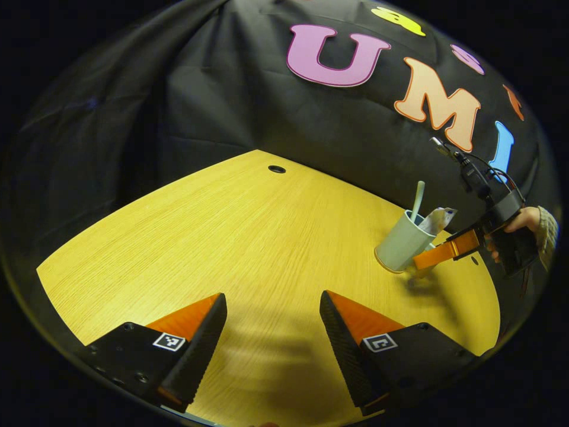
The camera's distance to the spot at pixel (370, 139) comes out to 53 centimeters.
The spot at pixel (391, 246) is at a depth of 29 centimeters.
The spot at pixel (137, 286) has a depth from the camera of 14 centimeters.
The distance from the camera to the spot at pixel (251, 318) is 16 centimeters.
Comparing how far the spot at pixel (298, 102) and the spot at pixel (262, 247) are from the camera, the farther is the spot at pixel (298, 102).
